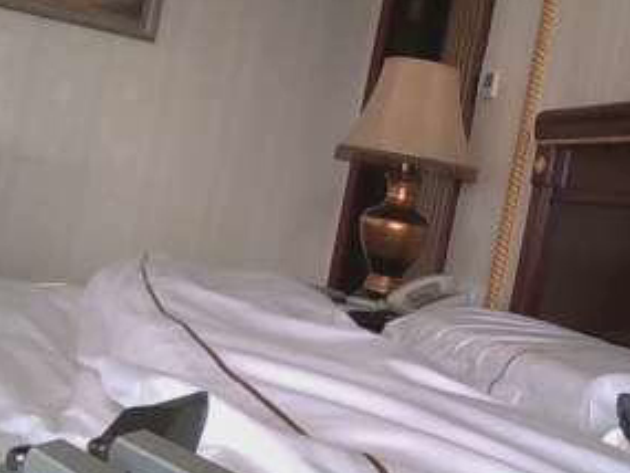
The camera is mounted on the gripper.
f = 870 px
Query: How much farther from the viewer is the surface at (x=80, y=235) than the surface at (x=65, y=292)?
1. 95 cm 2. 137 cm 3. 65 cm 4. 199 cm
Result: 4
Query: What is the distance between the camera and the surface at (x=332, y=47)?
1. 381 cm 2. 228 cm
Result: 1
Query: Let me check the distance from the surface at (x=564, y=204) to the surface at (x=65, y=69).
1. 542 cm 2. 351 cm 3. 838 cm 4. 227 cm
Result: 4
Query: I want to know how far the surface at (x=65, y=292) is from the surface at (x=513, y=368).
1. 127 cm 2. 199 cm 3. 81 cm 4. 312 cm
Result: 3
